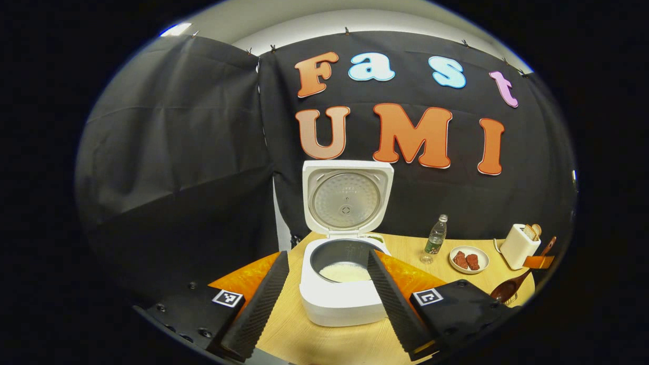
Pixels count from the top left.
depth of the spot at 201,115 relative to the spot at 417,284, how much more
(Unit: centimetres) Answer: 48
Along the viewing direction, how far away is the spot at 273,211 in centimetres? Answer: 117
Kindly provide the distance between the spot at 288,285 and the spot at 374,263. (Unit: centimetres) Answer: 48
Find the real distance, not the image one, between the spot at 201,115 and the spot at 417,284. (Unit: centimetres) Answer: 88
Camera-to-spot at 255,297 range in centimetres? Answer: 7
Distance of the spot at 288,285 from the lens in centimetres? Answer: 45
